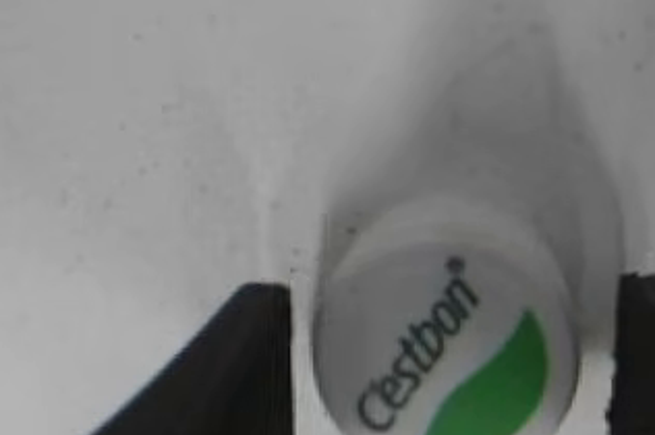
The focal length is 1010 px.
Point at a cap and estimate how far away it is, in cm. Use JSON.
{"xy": [446, 355], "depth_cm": 11.1}
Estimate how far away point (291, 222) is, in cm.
12.0
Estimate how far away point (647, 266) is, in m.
0.12
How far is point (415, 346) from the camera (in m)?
0.11
